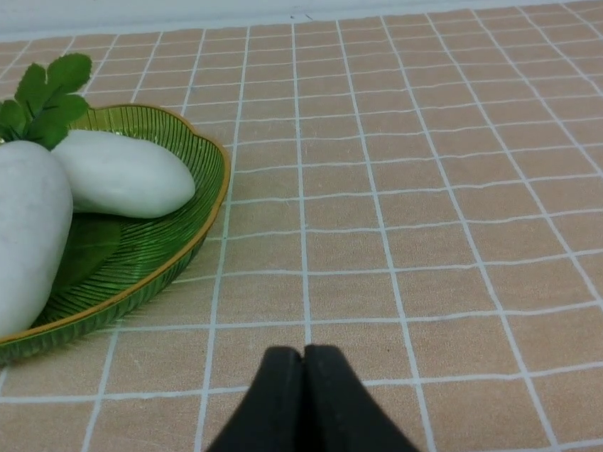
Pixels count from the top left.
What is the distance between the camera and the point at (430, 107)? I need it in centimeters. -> 53.0 cm.
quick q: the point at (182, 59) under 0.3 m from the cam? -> no
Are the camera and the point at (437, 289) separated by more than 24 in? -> no
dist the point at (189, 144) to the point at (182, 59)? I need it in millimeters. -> 265 mm
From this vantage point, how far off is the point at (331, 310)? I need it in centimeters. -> Its depth is about 33.9 cm.
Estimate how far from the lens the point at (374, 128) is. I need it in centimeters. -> 50.6 cm from the camera.
